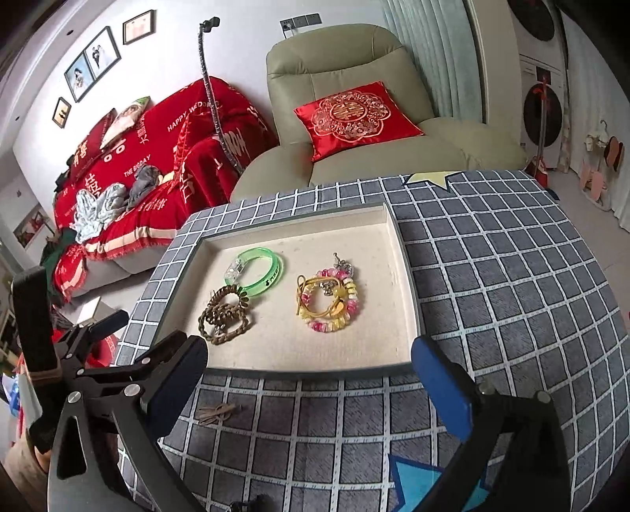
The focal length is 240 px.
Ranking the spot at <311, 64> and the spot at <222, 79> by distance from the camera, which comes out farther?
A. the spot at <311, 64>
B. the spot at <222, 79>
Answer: B
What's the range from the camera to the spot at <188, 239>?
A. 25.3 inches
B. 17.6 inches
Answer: B
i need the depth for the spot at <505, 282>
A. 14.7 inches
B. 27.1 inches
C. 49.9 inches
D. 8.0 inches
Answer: D
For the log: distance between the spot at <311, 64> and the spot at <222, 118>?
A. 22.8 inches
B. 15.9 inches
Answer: A
